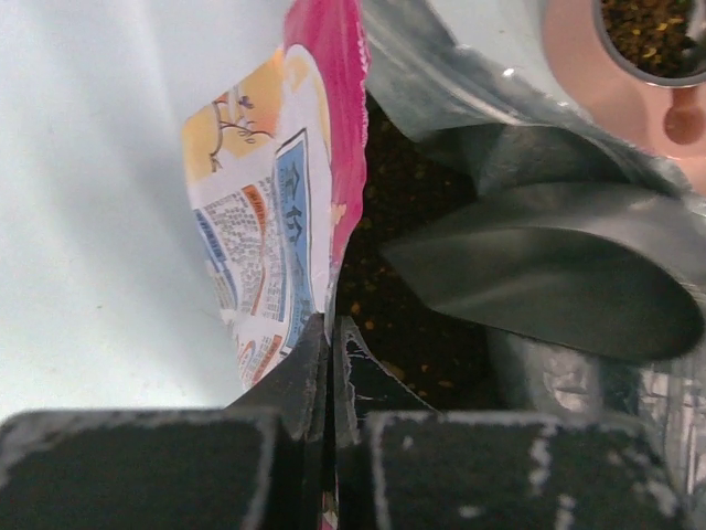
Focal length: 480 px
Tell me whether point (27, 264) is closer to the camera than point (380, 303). no
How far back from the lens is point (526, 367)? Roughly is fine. about 22 cm
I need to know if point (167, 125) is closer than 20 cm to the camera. no
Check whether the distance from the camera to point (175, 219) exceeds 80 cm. no
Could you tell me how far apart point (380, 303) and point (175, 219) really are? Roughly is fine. about 21 cm
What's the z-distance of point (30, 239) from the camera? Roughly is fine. about 43 cm
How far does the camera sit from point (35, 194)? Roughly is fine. about 42 cm
